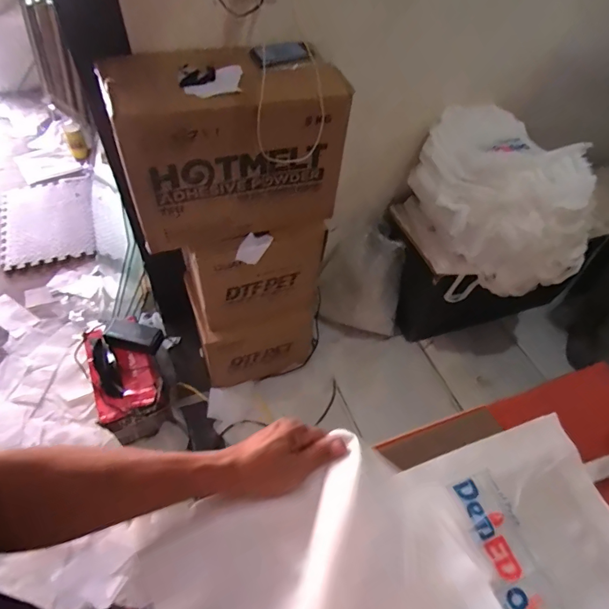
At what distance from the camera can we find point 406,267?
152.9 centimetres

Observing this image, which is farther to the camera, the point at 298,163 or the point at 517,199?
the point at 517,199

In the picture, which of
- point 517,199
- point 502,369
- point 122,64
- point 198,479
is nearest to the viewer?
point 198,479

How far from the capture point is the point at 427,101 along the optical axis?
4.646 ft

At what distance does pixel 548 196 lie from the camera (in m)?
1.186

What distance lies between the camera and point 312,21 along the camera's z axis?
1130mm

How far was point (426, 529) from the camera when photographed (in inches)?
14.37

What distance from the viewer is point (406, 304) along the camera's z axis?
1.624m

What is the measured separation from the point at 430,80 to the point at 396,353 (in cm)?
97.8

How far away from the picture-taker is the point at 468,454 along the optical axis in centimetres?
60.3

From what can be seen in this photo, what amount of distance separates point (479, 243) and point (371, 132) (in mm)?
554

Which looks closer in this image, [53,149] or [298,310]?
[298,310]

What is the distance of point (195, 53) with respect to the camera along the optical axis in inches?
39.47

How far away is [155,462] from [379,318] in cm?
135.6

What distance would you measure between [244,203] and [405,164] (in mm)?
756

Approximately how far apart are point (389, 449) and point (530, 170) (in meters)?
0.958

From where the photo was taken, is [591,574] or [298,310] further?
[298,310]

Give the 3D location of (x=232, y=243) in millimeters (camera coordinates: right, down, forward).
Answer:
(-202, -168, 1186)

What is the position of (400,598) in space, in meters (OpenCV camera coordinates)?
(0.071, 0.219, 0.307)

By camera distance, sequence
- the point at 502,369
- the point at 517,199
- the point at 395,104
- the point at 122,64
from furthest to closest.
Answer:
the point at 502,369
the point at 395,104
the point at 517,199
the point at 122,64

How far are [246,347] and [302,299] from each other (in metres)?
0.265

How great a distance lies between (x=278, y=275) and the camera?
128.6cm

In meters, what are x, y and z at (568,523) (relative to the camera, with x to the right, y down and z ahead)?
(0.355, 0.295, 0.552)
